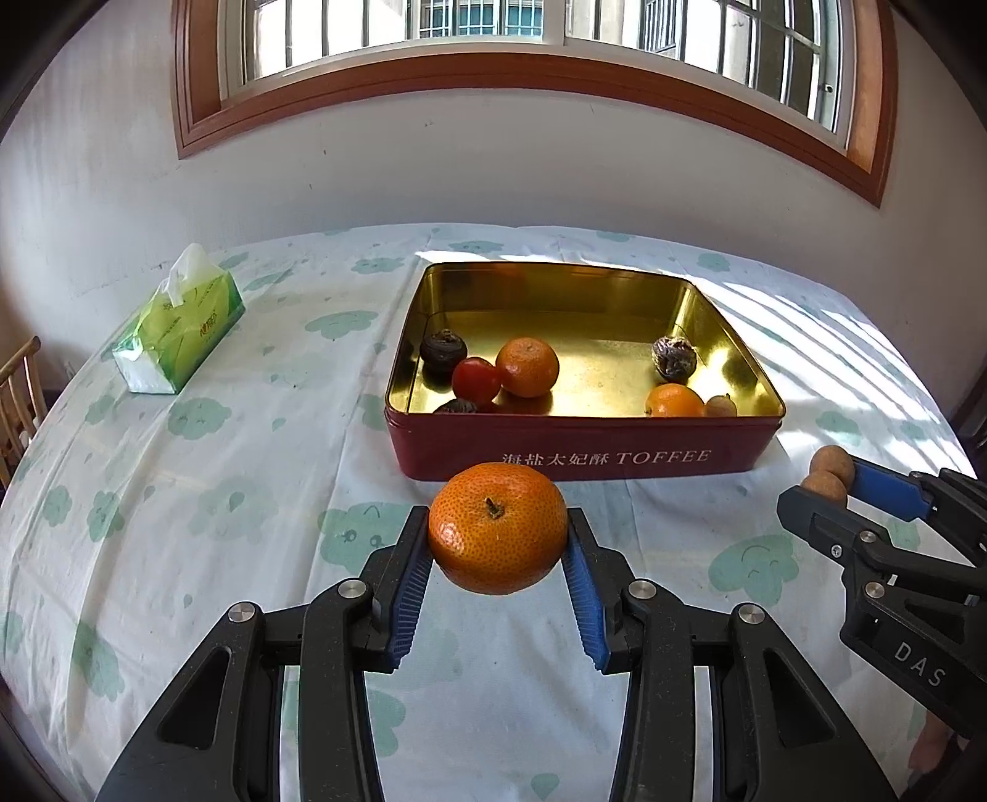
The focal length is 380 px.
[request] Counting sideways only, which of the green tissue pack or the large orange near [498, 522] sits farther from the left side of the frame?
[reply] the large orange
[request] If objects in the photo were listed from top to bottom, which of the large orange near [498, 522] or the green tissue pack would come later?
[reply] the large orange
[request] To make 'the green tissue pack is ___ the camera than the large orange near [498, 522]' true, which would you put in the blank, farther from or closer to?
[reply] farther from
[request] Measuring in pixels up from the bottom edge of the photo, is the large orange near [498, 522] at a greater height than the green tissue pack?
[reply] no
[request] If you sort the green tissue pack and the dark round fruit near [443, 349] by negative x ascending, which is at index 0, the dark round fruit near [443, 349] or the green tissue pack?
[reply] the dark round fruit
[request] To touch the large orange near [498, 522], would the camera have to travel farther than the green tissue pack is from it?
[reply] no
